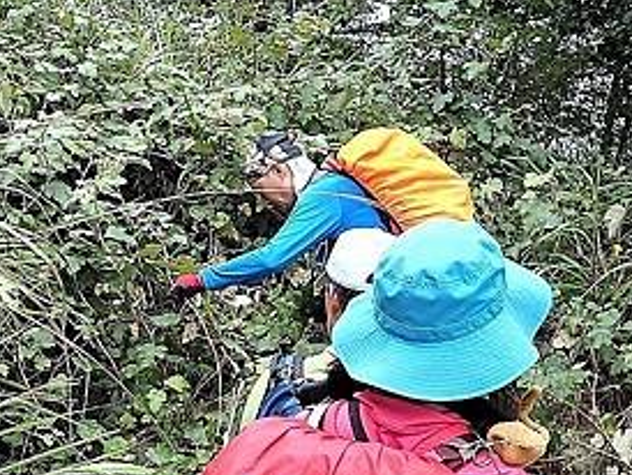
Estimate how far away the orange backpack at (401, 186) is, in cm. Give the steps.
Endpoints: (371, 128), (466, 221)
Physical size: about 35.4 cm
Size in the image = sqrt((466 - 371)^2 + (221 - 128)^2) = 133 px
Focal length: about 1270 px
Distance = focal length * physical size / size in the image = 1270 * 35.4 / 133 = 338.0 cm
